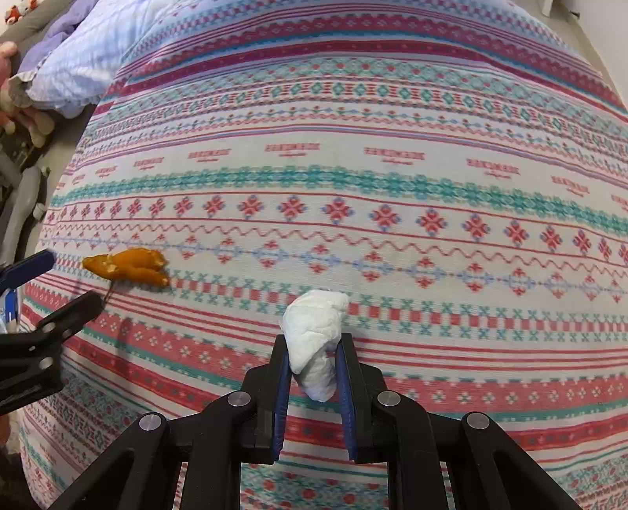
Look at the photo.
Prompt: If I'm looking through this camera, how far away is the surface at (449,97)?
Response: 18.3 cm.

Prompt: Along the viewing direction, how far away is the surface at (374,228)?
Response: 16.2 cm.

Prompt: Tell me the distance between the camera and the surface at (251,150).
Response: 20.4 cm.

Prompt: How far from the surface at (342,307) is the surface at (449,97)?
Response: 21.3 cm.

Prompt: how about the surface at (349,250), is it farther than 40 cm from the camera
Reply YES or NO.
Response: NO.

